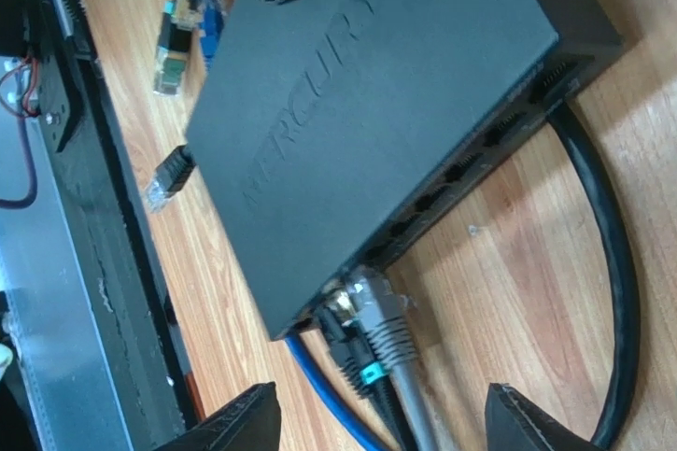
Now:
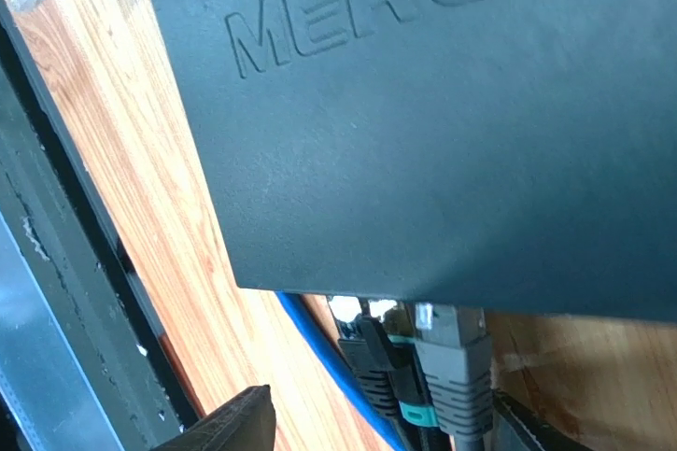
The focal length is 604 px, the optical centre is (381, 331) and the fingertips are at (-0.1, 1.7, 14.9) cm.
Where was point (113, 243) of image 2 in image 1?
[162, 297]
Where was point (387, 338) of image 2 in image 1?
[342, 323]
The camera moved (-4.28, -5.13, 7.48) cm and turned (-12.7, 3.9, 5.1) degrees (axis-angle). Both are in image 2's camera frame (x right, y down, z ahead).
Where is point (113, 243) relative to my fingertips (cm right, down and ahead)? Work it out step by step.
Match in image 1: (162, 297)
Lens distortion: small
With the camera's turn undone = (162, 297) rotated by (12.7, -3.9, -5.1) degrees = (97, 179)
Shift in y = 179 − 243 = -64 px
Pixels from centre = 179 − 331 = -152 px
Depth = (focal length × move down − pixels from centre × move ahead) ÷ shift = (604 × (-5.13) − (-152) × 7.48) ÷ (-64) = (-3098.52 − (-1136.96)) ÷ (-64) = -1961.56 ÷ (-64) = 30.6 cm
Right of the camera = (x − centre x) × depth ÷ focal length = (113 − 381) × 30.6 ÷ 604 = -13.6 cm
Down from the camera = (y − centre y) × depth ÷ focal length = (243 − 331) × 30.6 ÷ 604 = -4.5 cm
Offset = (right, down, depth) − fingertips = (-13.6, -4.5, 30.6) − (-0.1, 1.7, 14.9) = (-13.5, -6.2, 15.7) cm
Between the fingers? no
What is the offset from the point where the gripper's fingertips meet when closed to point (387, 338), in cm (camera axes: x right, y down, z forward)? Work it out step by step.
Match in image 1: (342, 323)
Lens distortion: small
With the camera's turn undone = (342, 323) rotated by (12.7, -3.9, -5.1) degrees = (292, 192)
Shift in y = 192 − 338 = -146 px
Pixels from centre = 192 − 331 = -139 px
Depth = (focal length × move down − pixels from centre × move ahead) ÷ shift = (604 × (-5.13) − (-139) × 7.48) ÷ (-146) = (-3098.52 − (-1039.72)) ÷ (-146) = -2058.8 ÷ (-146) = 14.1 cm
Right of the camera = (x − centre x) × depth ÷ focal length = (387 − 381) × 14.1 ÷ 604 = 0.1 cm
Down from the camera = (y − centre y) × depth ÷ focal length = (338 − 331) × 14.1 ÷ 604 = 0.2 cm
Offset = (right, down, depth) − fingertips = (0.1, 0.2, 14.1) − (-0.1, 1.7, 14.9) = (0.2, -1.5, -0.8) cm
Between the fingers? maybe
